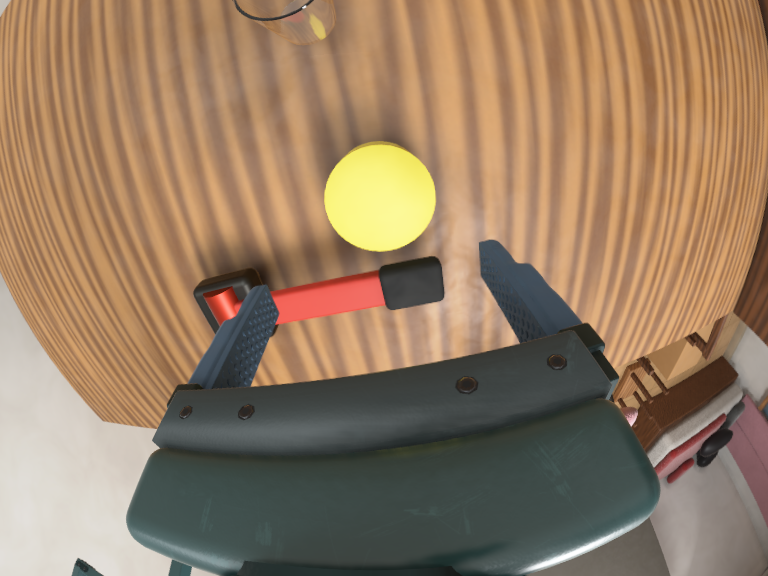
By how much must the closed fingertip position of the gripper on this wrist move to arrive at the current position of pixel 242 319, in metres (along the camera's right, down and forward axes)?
(-0.058, 0.019, -0.028)

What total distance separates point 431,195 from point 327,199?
0.07 m

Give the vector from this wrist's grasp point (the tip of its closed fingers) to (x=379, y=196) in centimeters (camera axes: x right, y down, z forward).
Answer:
(0.3, -5.5, 3.8)

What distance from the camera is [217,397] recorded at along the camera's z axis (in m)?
0.07

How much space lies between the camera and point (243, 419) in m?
0.06

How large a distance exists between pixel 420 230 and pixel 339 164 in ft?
0.24

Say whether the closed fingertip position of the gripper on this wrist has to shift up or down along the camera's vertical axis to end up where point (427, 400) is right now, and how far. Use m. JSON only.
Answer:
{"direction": "down", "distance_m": 0.027}

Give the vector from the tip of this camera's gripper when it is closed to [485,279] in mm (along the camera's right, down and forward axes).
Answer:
(56, 0, -9)

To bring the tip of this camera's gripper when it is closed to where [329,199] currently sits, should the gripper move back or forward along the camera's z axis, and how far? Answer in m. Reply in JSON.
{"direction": "forward", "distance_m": 0.042}

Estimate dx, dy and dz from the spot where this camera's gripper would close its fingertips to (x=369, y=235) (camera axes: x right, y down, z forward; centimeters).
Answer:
(-0.4, -3.2, 5.2)

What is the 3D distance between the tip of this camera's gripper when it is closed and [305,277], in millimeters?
153

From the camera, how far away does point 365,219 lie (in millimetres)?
199

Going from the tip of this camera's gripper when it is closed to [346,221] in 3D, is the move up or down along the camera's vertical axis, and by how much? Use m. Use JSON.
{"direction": "up", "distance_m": 0.041}

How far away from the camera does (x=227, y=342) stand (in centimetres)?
11.1

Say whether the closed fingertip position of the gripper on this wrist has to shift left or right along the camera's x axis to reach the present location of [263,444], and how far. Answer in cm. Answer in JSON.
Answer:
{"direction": "left", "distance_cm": 1.9}

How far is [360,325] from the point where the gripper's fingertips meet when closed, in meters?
0.17

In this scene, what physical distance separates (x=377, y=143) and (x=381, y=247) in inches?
2.94

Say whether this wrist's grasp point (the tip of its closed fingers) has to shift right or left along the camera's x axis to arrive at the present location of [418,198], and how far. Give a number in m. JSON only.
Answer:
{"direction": "right", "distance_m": 0.029}

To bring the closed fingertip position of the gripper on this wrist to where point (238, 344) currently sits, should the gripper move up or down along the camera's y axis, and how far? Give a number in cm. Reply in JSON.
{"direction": "down", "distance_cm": 2.8}

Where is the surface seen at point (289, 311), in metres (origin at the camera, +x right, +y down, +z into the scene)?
(-0.081, 0.020, 0.248)
